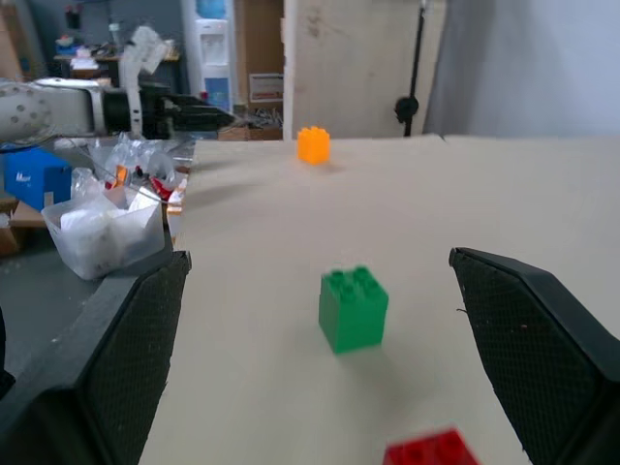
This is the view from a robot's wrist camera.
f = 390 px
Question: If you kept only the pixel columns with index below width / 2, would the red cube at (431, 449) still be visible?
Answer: no

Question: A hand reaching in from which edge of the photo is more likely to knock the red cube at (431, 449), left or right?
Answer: right

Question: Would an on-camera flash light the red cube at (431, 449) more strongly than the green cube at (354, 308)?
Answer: yes

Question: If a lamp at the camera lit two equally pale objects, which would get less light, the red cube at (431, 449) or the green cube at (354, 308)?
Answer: the green cube

